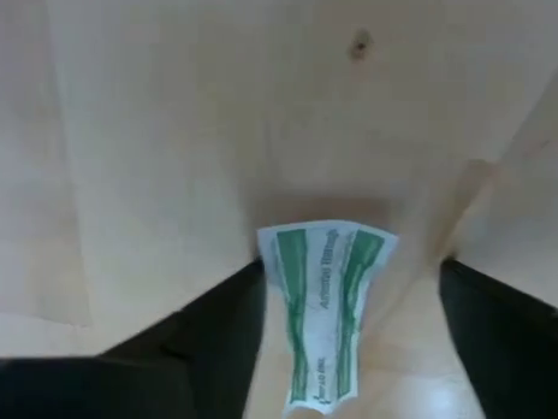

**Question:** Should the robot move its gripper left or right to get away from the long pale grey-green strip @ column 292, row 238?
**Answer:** right

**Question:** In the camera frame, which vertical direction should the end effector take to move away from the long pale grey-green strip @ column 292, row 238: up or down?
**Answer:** down

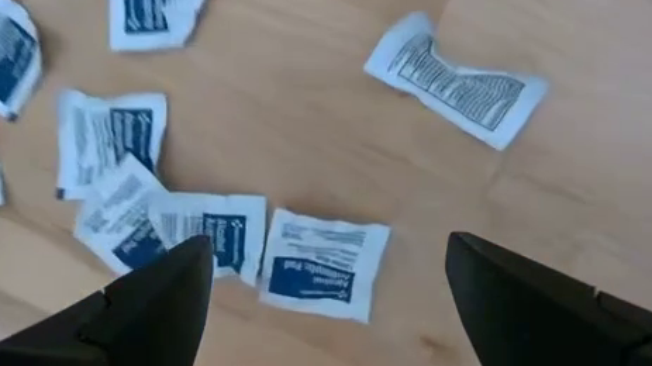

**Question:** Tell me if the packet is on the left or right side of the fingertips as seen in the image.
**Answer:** right

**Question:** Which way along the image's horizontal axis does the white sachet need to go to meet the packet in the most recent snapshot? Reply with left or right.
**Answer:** right

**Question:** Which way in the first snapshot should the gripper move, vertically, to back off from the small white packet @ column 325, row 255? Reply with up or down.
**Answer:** down

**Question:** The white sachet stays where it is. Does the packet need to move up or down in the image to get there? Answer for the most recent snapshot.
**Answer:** down

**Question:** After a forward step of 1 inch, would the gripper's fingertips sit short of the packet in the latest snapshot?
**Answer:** yes

